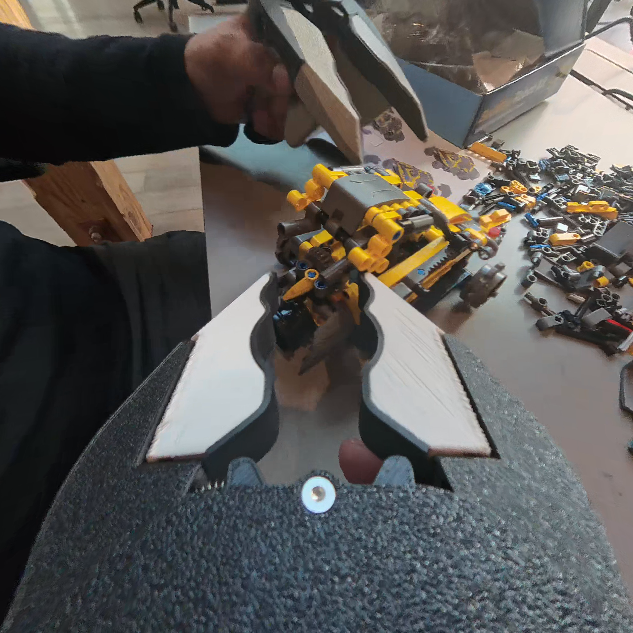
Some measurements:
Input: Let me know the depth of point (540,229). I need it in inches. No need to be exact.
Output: 10 inches
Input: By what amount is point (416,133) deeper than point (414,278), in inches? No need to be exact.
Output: 3 inches
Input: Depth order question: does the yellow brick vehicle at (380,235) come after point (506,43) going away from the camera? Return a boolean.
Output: false
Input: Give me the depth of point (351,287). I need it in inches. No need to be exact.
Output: 6 inches
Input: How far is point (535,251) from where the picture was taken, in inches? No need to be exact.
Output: 10 inches
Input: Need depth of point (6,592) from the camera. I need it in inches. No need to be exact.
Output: 8 inches
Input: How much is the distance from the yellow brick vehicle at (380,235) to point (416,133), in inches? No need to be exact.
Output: 6 inches
